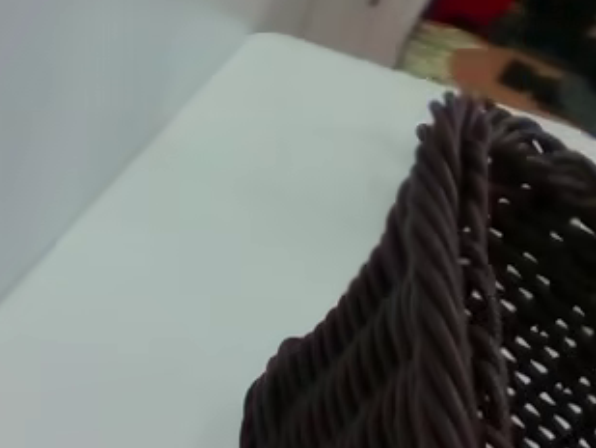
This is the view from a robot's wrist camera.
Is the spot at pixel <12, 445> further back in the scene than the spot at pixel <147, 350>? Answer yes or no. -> No
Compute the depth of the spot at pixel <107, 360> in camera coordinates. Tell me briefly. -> Approximately 557mm.
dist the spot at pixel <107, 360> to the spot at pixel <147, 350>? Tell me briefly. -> roughly 23mm
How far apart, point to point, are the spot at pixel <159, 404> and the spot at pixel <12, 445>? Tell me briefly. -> Roughly 76mm in a straight line.
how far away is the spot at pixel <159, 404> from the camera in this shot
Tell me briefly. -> 541mm from the camera.
